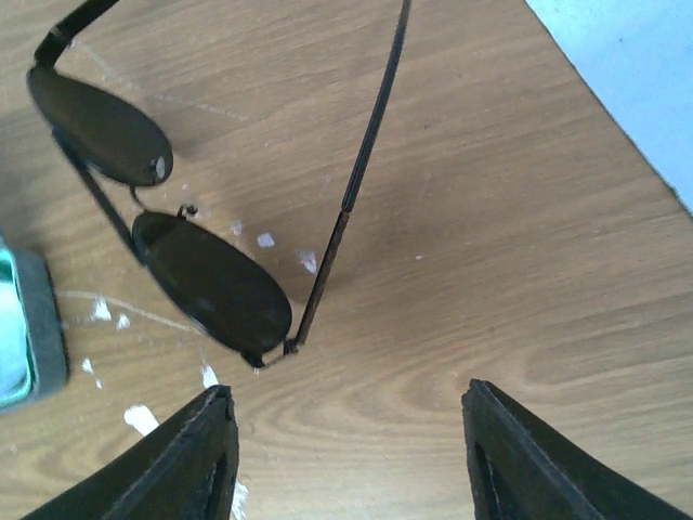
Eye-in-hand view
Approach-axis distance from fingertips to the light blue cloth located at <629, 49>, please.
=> 10.5 cm ahead.
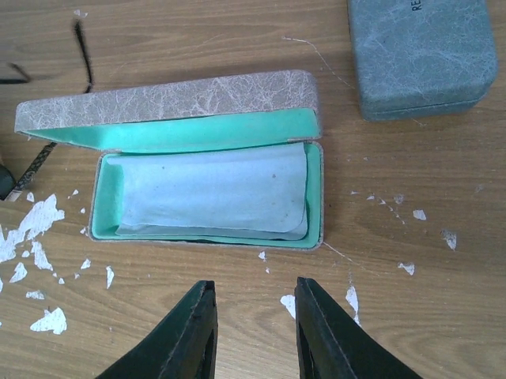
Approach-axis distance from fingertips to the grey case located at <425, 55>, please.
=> 10.3 cm ahead.
